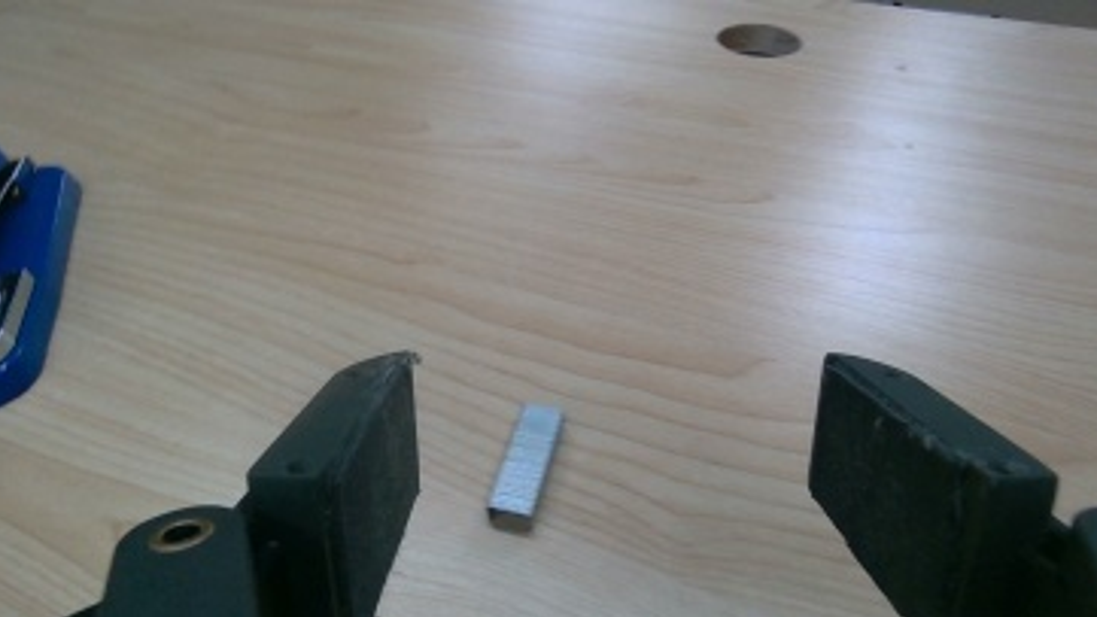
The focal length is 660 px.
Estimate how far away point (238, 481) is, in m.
0.19
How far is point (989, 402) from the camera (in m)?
0.20
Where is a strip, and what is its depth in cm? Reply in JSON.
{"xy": [524, 463], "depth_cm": 18.4}
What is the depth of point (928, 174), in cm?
29.1
